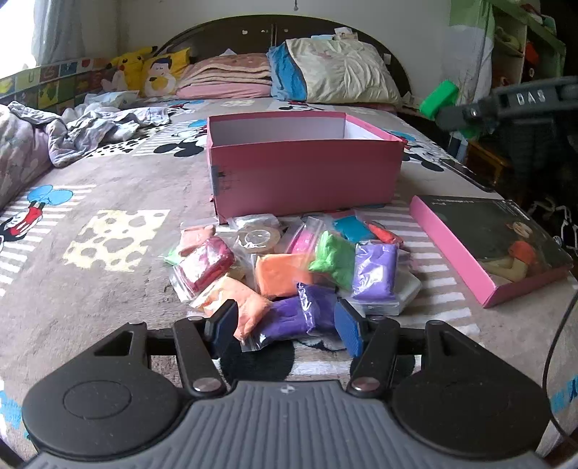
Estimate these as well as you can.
1. How far away from the viewer does the dark purple bag near (x=296, y=318) sit?
222 millimetres
2. quick q: the surface at (x=116, y=278) under 600 millimetres from the cam? Answer yes or no.
Yes
3. Give me the direct distance from the box lid near (x=495, y=249) to the dark purple bag near (x=296, y=318).
271 millimetres
4. What's the straight distance from the surface at (x=74, y=170) over to the surface at (x=413, y=152)?
899 millimetres
